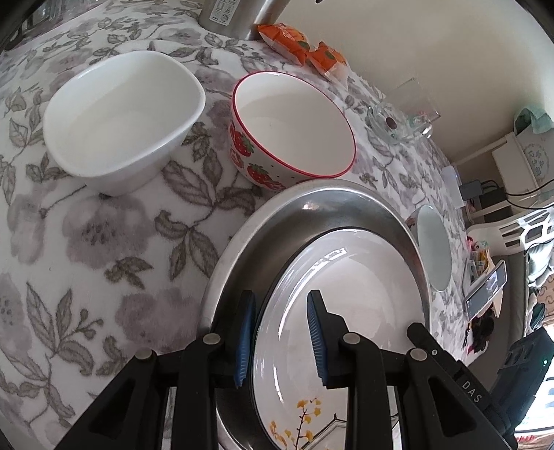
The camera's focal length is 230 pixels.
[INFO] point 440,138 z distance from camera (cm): 53.1
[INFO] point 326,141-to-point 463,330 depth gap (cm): 14.3
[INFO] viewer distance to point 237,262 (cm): 10.5
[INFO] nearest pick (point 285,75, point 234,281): point 234,281
